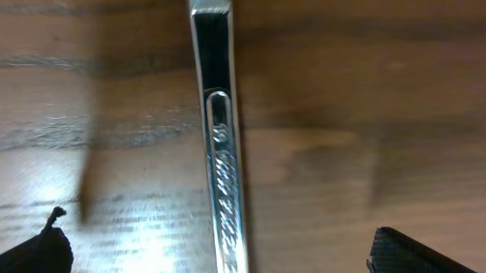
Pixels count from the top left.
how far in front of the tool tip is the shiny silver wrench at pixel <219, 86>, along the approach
1.3 cm

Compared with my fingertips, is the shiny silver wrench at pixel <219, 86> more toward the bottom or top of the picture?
top

